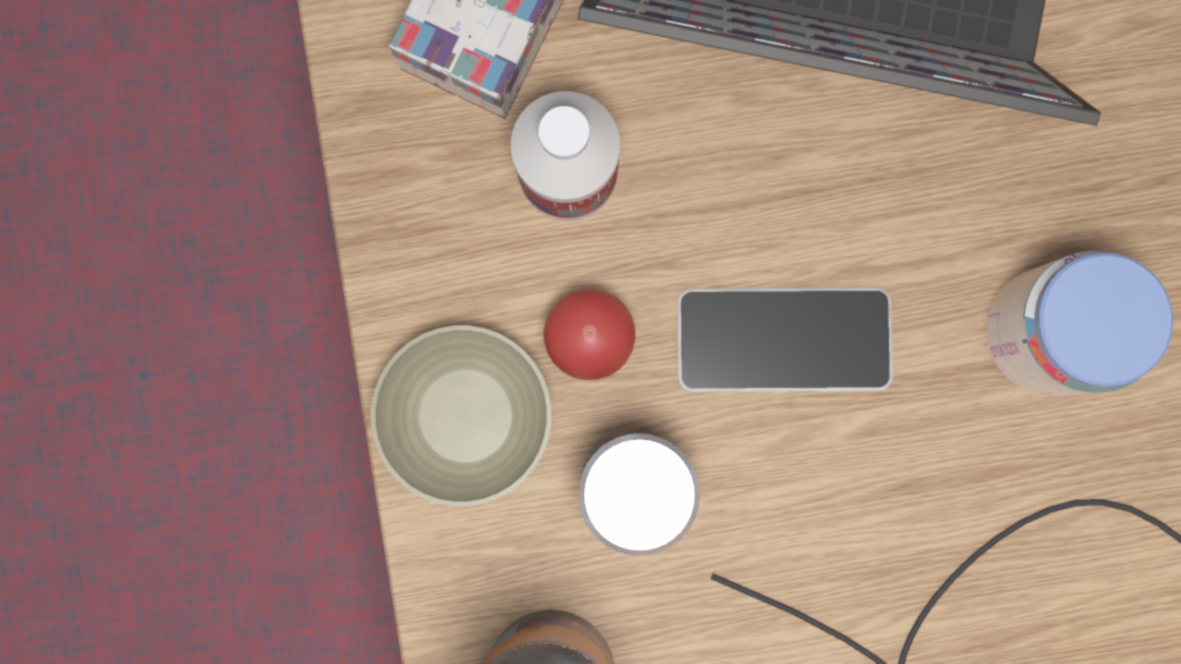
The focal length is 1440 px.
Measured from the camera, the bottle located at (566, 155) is 85.6cm away.
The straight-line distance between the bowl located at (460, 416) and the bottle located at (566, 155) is 21.7cm.
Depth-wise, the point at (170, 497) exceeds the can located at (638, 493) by 74.0cm.
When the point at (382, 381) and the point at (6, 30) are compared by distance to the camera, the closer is the point at (382, 381).
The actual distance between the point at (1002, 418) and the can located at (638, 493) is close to 27.9cm.
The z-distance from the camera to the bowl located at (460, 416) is 98.0cm.
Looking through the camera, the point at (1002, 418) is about 98.3cm away.
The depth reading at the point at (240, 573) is 160.5cm.
